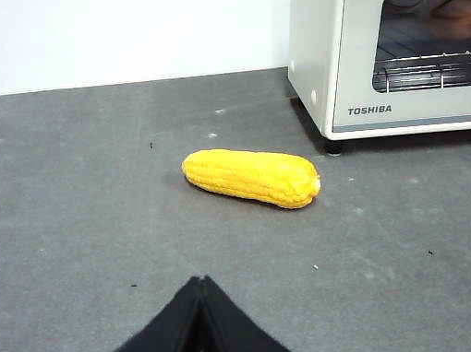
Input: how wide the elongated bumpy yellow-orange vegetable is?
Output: 42 mm.
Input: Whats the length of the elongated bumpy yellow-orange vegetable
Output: 132 mm.
